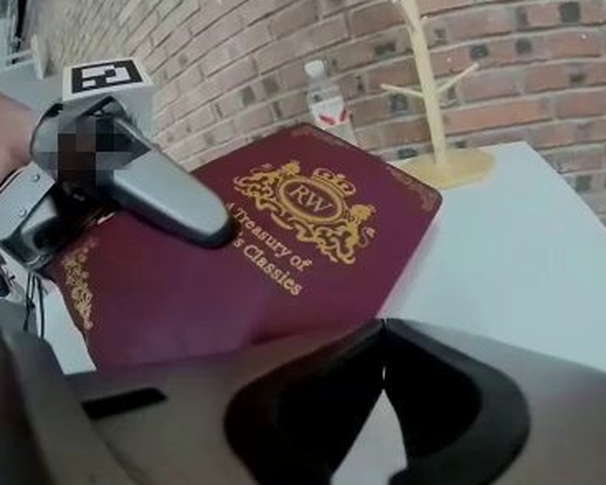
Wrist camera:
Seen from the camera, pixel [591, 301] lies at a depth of 9 centimetres.
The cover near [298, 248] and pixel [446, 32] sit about 46 centimetres from each other.
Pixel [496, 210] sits 21 centimetres from the camera.
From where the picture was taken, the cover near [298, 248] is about 14 centimetres away.
